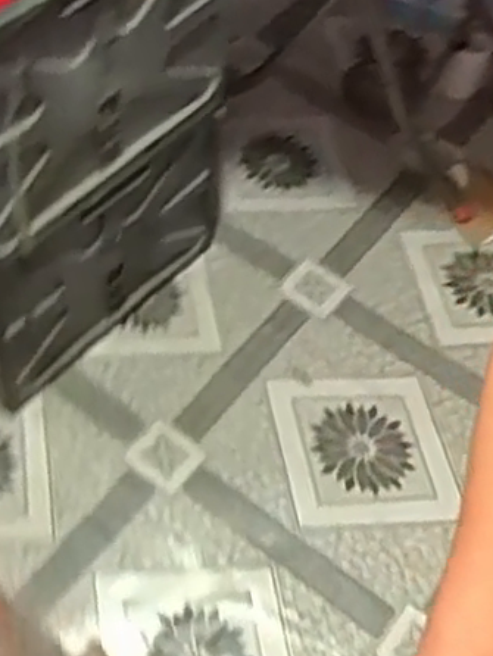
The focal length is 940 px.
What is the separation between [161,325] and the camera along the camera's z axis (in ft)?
4.658

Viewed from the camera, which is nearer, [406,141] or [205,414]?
[205,414]

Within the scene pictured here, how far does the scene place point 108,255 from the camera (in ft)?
4.071

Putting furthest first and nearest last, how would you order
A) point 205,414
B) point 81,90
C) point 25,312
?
point 205,414, point 25,312, point 81,90

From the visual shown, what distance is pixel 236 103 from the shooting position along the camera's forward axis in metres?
1.556

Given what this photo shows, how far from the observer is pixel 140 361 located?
134.6cm

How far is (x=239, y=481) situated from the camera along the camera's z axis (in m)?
1.285

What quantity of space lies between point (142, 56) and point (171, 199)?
29.7 centimetres

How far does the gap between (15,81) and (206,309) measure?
612 millimetres

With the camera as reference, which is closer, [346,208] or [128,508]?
[128,508]

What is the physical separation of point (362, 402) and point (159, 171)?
44.3cm

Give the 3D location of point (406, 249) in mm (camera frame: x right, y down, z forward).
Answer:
(254, -128, 1521)

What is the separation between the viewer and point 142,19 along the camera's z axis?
98.6 cm

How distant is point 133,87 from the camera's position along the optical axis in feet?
3.437

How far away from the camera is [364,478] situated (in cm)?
130.2

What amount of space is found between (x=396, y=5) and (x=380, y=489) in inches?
38.60

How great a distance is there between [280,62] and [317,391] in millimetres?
594

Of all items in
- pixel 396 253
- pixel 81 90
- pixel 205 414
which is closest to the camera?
pixel 81 90

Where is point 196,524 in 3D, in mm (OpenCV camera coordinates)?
(-67, 255, 1253)

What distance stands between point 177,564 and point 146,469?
133 millimetres

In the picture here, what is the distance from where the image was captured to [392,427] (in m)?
1.351

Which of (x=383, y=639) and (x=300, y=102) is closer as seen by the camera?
(x=383, y=639)

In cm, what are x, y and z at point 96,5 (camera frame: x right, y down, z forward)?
(-14.8, -32.0, 90.1)
